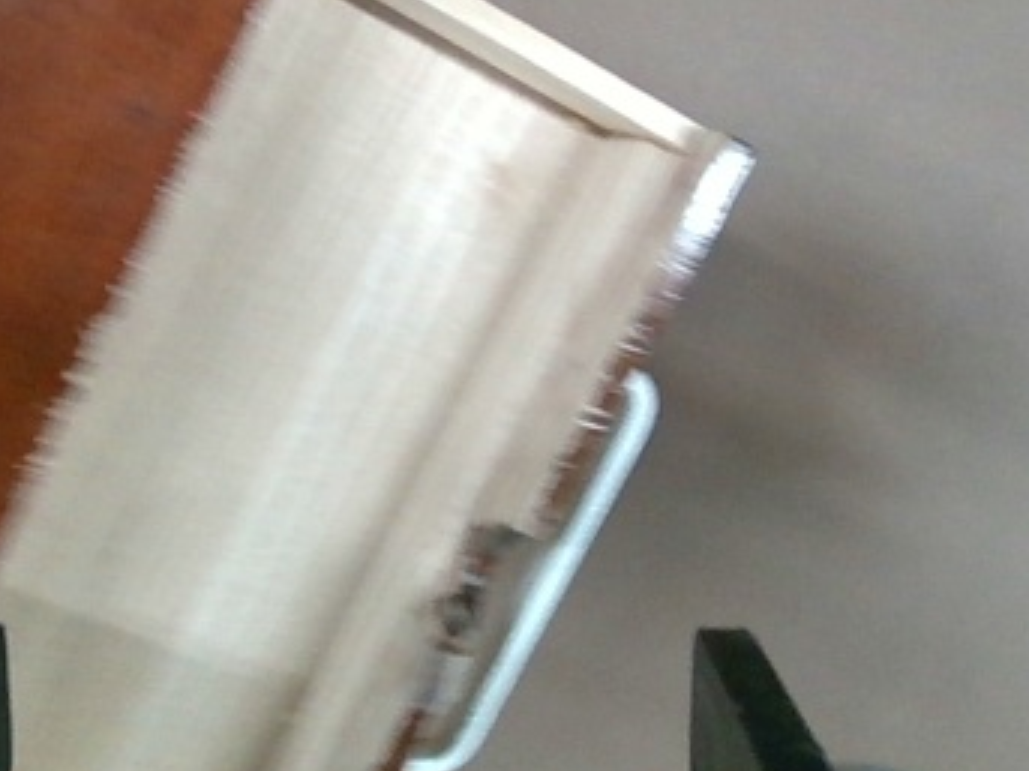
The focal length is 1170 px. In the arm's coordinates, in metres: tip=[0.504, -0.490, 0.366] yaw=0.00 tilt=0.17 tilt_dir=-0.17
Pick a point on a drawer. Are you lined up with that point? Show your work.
Drawer: at (322, 415)
Where the gripper would land: (276, 348)
Offset right in the image ≈ 0.016 m
Offset up in the image ≈ -0.025 m
Image right, in the arm's axes = (cos(yaw), sin(yaw)) = (cos(0.00), sin(0.00)) = (1.000, 0.000)
Image up, in the arm's axes = (-sin(yaw), cos(yaw)) = (0.000, 1.000)
Move = offset right × image right + offset up × image up = 0.016 × (1.000, 0.000) + (-0.025) × (0.000, 1.000) = (0.016, -0.025) m
New position = tip + move = (0.504, -0.490) + (0.016, -0.025) = (0.520, -0.515) m
Distance to move = √(0.016² + (-0.025)²) = 0.030 m
Lined up (within 0.02 m)? 0.030 ≥ 0.02, so no
